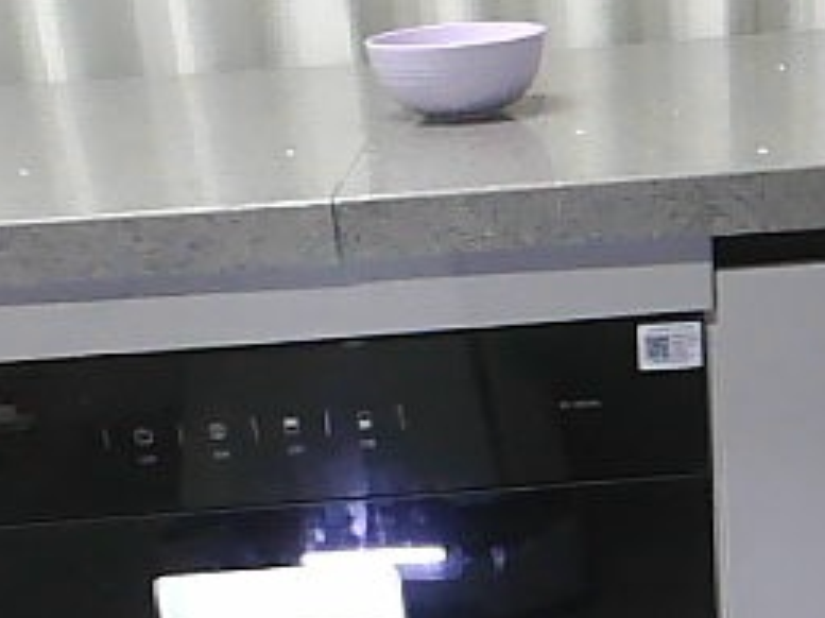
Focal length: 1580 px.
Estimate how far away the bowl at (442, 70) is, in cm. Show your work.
Real size ≈ 11.6 cm
Endpoints: (374, 70), (536, 70)
Size in the image = 536 - 374 = 162 px
Distance from the camera = focal length × real size / size in the image = 1580 × 11.6 / 162 = 113.1 cm
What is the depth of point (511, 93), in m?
1.153
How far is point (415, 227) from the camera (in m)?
0.941
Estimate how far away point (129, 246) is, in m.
0.942
